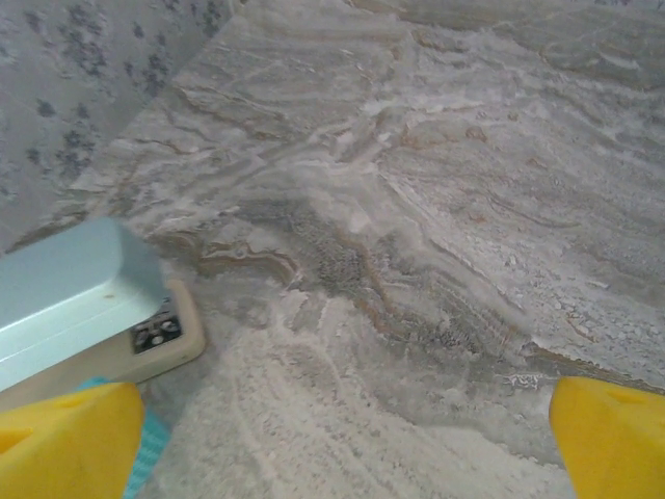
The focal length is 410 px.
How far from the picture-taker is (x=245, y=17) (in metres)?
0.380

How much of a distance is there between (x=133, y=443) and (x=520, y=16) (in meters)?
0.432

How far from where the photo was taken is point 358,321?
193 millimetres

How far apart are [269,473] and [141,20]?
35.9cm

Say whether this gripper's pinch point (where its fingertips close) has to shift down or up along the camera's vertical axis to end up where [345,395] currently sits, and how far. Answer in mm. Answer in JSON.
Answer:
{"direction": "down", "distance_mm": 27}

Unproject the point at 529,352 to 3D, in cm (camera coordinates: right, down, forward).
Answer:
(8.6, 4.6, 18.1)

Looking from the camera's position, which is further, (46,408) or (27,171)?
(27,171)

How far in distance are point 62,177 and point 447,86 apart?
290 millimetres

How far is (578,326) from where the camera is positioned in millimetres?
188

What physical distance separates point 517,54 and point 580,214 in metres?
0.171

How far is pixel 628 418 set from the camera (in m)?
0.069

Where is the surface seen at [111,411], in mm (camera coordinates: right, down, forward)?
(-46, 33, 83)

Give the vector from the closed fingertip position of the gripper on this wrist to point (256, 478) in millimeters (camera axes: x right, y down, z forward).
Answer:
(-33, 53, 62)

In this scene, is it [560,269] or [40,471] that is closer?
[40,471]

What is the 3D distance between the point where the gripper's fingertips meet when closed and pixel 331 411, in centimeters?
8.3

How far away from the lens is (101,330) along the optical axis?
14.8 centimetres

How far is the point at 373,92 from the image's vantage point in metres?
0.303

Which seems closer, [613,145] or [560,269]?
[560,269]

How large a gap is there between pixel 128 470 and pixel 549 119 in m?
0.303

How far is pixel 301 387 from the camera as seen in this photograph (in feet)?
0.576

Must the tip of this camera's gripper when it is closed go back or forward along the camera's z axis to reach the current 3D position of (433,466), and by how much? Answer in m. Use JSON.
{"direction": "forward", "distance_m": 0.063}

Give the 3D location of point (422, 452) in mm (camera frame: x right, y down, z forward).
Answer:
(33, 79, 159)

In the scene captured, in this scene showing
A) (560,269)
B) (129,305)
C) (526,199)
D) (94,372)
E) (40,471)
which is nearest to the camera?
(40,471)

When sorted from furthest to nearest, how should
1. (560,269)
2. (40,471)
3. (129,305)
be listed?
(560,269), (129,305), (40,471)

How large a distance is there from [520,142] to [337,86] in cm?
13.8

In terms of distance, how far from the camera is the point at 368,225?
227mm

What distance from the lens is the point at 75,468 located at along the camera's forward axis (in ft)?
0.237
